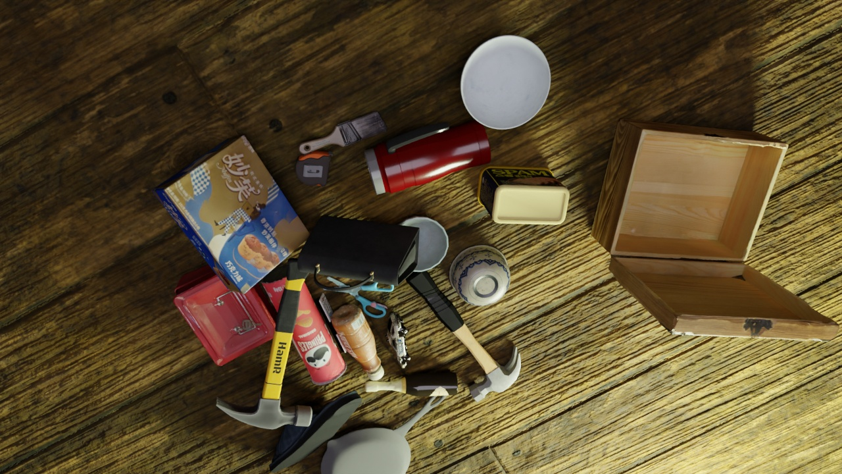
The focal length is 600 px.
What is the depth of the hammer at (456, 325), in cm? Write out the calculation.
Edge pixels: (426, 271), (495, 392)
True span parallel to the image plane ≈ 27.2 cm
Span in the image = √((495 − 426)² + (392 − 271)²) = 139 px
Depth = focal length × true span ÷ span in the image = 600 × 27.2 ÷ 139 = 117.4 cm
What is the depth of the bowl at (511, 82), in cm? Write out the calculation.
Edge pixels: (505, 35), (505, 130)
True span parallel to the image plane ≈ 15.3 cm
Span in the image = 130 − 35 = 95 px
Depth = focal length × true span ÷ span in the image = 600 × 15.3 ÷ 95 = 96.6 cm
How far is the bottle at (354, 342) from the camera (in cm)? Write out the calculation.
Edge pixels: (341, 306), (376, 380)
True span parallel to the image plane ≈ 15.7 cm
Span in the image = √((376 − 341)² + (380 − 306)²) = 82 px
Depth = focal length × true span ÷ span in the image = 600 × 15.7 ÷ 82 = 114.9 cm
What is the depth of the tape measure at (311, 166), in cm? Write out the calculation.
Edge pixels: (295, 167), (329, 167)
True span parallel to the image plane ≈ 5.7 cm
Span in the image = 329 − 295 = 34 px
Depth = focal length × true span ÷ span in the image = 600 × 5.7 ÷ 34 = 100.6 cm
